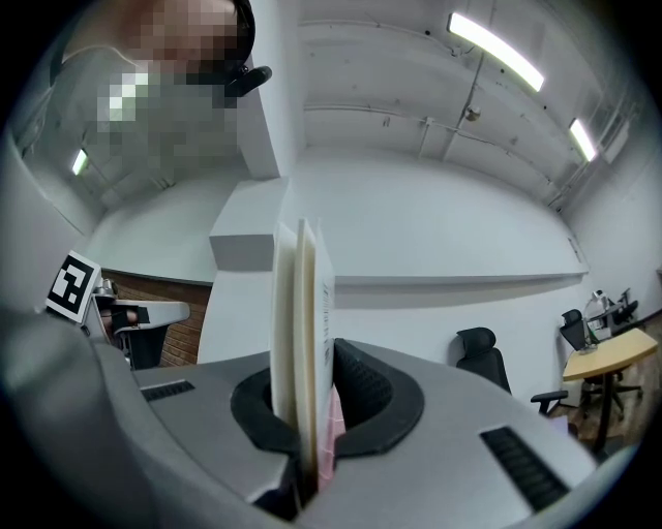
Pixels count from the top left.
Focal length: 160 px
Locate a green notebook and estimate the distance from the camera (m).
I don't see a green notebook.

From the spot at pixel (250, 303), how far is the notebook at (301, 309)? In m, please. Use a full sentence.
The straight-line distance between the spot at pixel (250, 303) and the notebook at (301, 309) is 0.810m.

